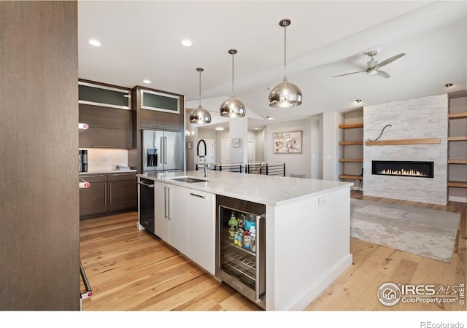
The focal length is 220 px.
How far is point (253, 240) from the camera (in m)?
1.71
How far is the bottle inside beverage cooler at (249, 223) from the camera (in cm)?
173.1
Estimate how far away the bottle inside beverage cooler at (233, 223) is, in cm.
187.2
